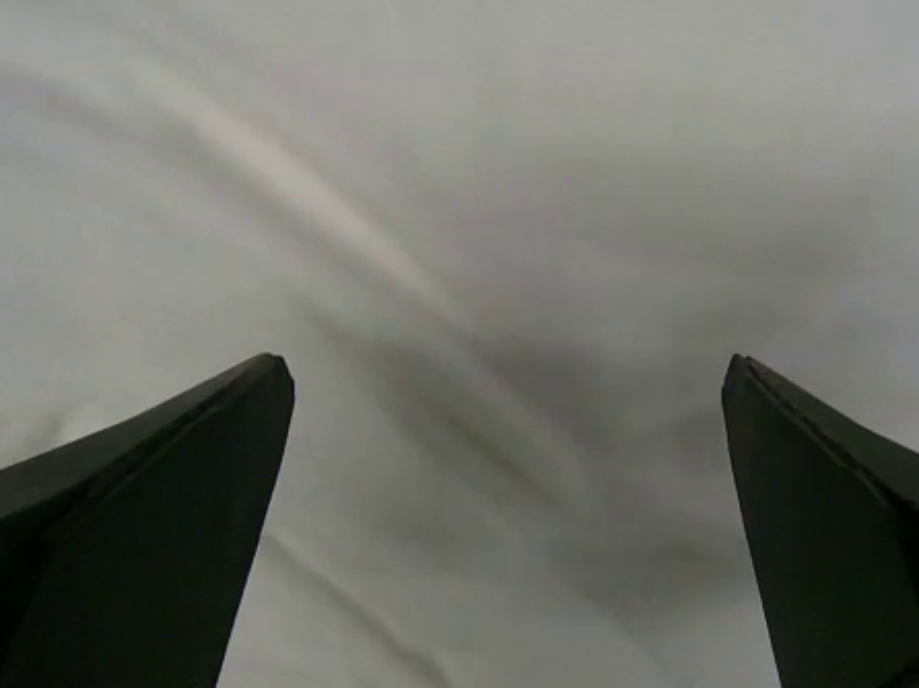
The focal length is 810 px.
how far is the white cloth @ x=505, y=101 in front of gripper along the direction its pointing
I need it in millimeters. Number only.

77

